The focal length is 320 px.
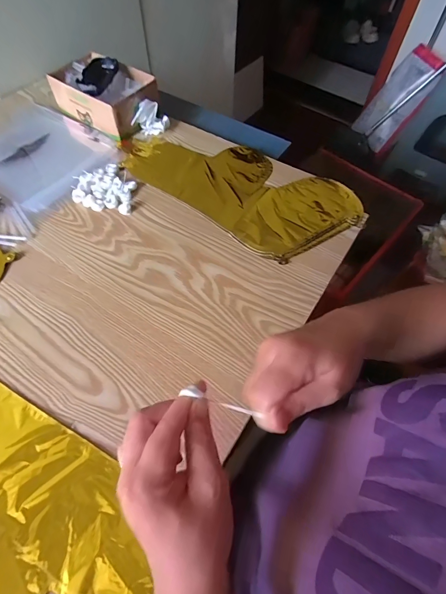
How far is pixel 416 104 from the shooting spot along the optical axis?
1.736 meters

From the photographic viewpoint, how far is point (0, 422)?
0.359 m

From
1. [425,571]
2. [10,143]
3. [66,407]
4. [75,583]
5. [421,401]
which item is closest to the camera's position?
[425,571]

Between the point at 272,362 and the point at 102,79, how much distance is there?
2.252 feet

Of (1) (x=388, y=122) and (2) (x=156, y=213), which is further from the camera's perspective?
(1) (x=388, y=122)

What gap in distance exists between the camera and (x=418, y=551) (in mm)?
174

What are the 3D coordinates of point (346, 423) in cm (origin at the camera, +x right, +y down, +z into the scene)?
(11.1, 11.4, 28.6)

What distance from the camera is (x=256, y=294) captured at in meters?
0.452

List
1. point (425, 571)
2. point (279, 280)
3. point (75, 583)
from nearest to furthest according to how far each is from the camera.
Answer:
point (425, 571)
point (75, 583)
point (279, 280)

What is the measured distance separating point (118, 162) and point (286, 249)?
1.186 ft

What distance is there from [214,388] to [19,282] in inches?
12.67

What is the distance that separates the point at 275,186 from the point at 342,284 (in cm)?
48.2

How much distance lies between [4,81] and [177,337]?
1073 mm

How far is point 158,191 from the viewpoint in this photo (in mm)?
558

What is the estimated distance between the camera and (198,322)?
0.427 metres

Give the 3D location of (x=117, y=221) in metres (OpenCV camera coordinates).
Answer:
(-0.175, -0.124, 0.523)

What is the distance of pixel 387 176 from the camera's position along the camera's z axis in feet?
5.868

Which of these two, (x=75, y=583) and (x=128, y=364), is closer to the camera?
(x=75, y=583)

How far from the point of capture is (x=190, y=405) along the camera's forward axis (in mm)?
224

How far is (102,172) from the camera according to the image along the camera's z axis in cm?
57.1

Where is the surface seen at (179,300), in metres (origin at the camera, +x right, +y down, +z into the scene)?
(-0.061, 0.005, 0.445)

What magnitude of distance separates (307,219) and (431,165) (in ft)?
5.605

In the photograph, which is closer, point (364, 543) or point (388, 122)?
point (364, 543)
